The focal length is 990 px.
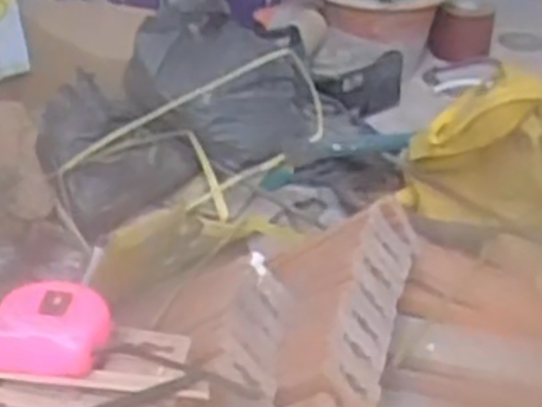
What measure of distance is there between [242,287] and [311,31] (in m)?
0.889

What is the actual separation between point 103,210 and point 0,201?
0.133 m

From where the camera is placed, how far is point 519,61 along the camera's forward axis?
204.0cm

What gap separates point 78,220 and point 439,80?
2.745 ft

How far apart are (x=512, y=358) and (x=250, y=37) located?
62.8 centimetres

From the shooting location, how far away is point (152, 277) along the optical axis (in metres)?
1.188

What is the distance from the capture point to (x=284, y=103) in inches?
54.19

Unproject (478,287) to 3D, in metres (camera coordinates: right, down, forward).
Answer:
(0.210, 0.086, 1.043)

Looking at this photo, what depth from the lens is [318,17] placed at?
1709mm

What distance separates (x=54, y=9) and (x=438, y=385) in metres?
0.871

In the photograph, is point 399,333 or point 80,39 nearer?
point 399,333

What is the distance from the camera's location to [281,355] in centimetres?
85.2

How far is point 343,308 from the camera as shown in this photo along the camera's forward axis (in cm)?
88.3

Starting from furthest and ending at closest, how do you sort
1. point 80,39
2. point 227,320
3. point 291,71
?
point 80,39
point 291,71
point 227,320

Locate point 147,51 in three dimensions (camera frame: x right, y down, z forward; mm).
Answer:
(-167, -206, 1323)

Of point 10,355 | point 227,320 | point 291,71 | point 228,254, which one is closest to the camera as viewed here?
point 10,355

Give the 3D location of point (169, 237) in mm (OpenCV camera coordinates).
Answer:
(-117, 39, 1137)

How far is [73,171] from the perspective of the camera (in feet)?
3.992

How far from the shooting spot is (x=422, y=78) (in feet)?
5.976

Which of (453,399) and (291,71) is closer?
(453,399)

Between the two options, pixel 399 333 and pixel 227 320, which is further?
pixel 399 333

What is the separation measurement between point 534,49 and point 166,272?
1.152 metres

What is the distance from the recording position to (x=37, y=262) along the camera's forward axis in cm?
122.2
